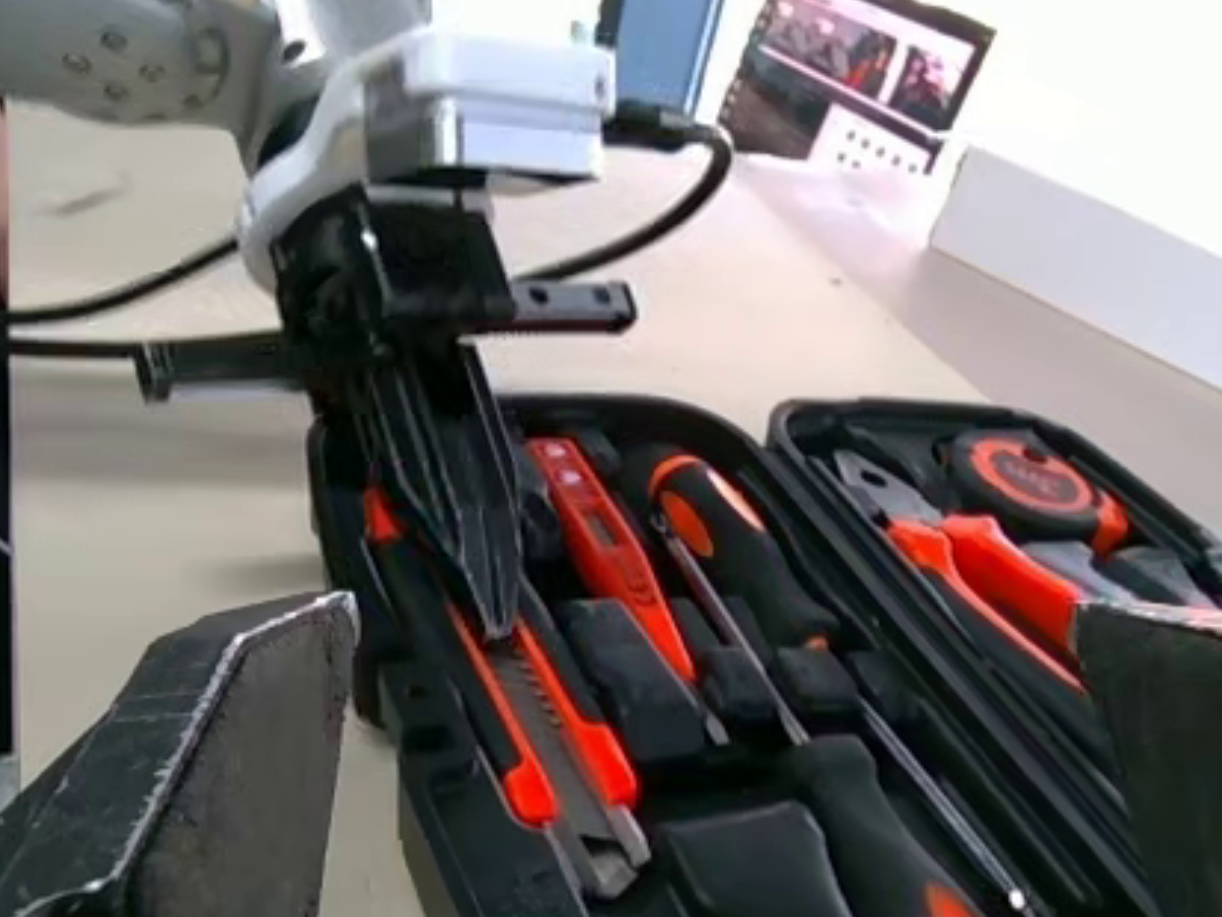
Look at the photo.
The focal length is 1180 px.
the screwdriver handle located at (717, 522) est. width (meters): 0.020
sensor-to-screwdriver handle located at (717, 522) distance (meters): 0.318
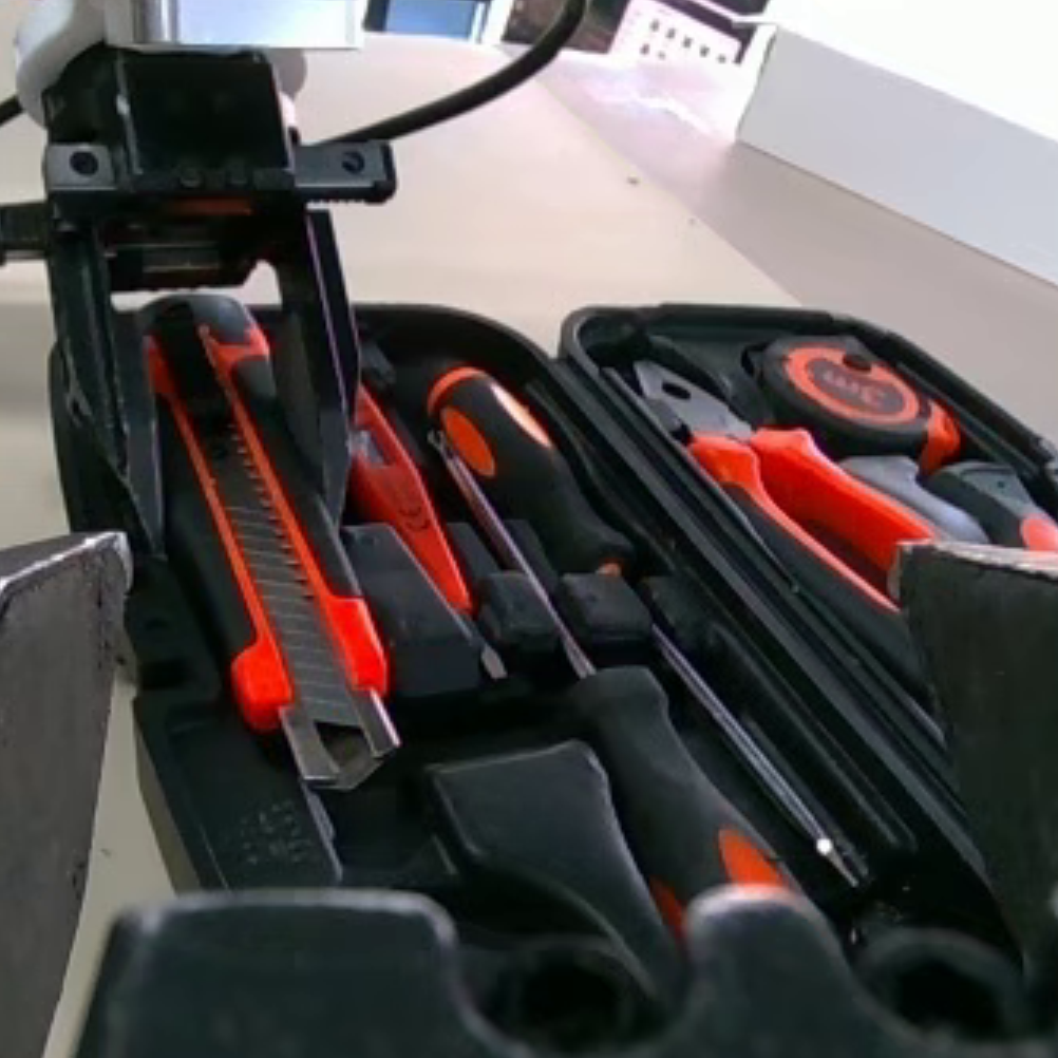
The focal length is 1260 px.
sensor-to-screwdriver handle located at (492, 432) distance (meters): 0.310
